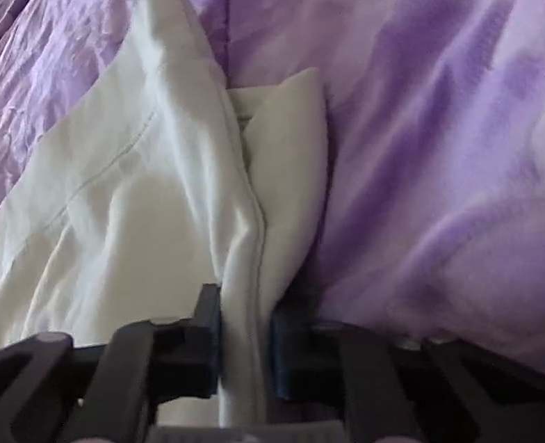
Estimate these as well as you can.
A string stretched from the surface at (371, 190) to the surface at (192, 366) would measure 6.1 cm.
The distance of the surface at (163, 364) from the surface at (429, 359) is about 4.6 cm.
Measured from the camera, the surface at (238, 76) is 18.8 cm away.
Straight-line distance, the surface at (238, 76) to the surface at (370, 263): 10.0 cm.
